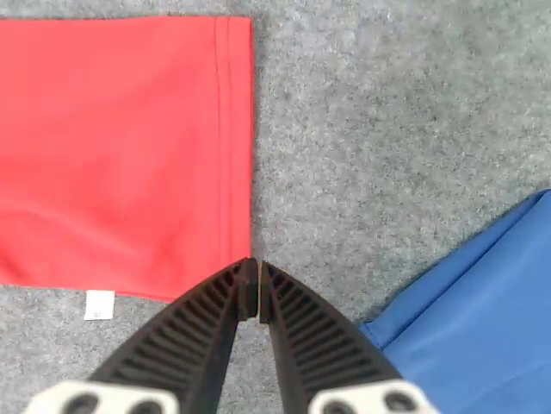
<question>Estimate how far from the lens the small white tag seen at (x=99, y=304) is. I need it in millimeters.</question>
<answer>~231 mm</answer>
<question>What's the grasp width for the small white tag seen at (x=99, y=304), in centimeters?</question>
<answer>~1.6 cm</answer>
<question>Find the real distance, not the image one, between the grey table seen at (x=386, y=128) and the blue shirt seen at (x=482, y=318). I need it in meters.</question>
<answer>~0.129 m</answer>
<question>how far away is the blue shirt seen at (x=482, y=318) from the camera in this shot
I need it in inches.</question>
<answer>~9.4 in</answer>
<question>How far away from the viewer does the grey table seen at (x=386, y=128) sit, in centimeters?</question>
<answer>~23.2 cm</answer>
